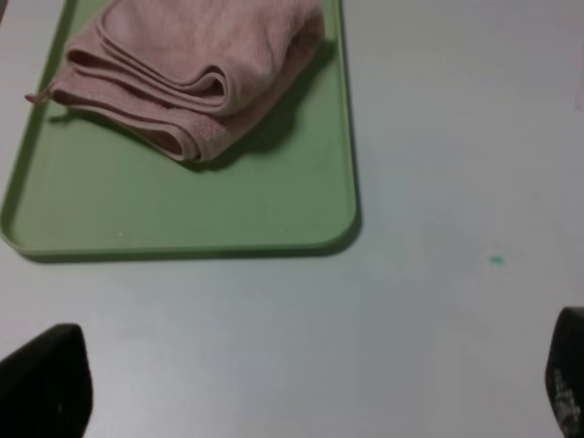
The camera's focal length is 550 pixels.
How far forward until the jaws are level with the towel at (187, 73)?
The towel at (187, 73) is 31.0 centimeters ahead.
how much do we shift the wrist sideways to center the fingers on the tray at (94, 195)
About 14.9 centimeters left, I think.
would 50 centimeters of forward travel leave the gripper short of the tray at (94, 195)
No.
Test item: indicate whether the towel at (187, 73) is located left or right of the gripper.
Left, I think.
